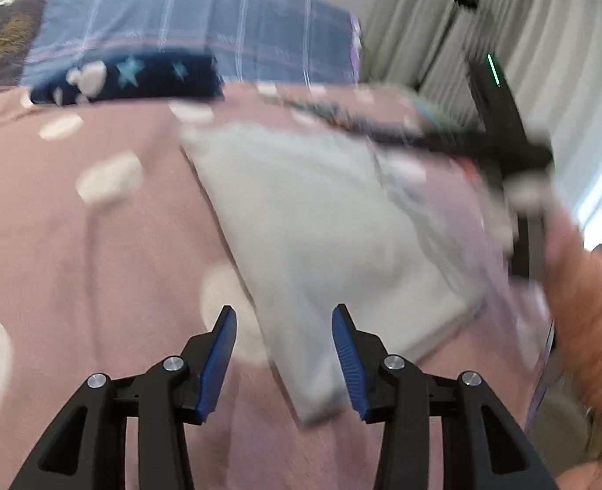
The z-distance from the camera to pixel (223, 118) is 333 mm.
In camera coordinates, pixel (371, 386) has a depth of 70 mm.
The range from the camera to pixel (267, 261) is 171 mm.
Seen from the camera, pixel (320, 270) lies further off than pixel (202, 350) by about 97 mm.
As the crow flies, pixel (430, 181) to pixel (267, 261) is 328 mm.
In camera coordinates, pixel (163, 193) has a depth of 191 mm.
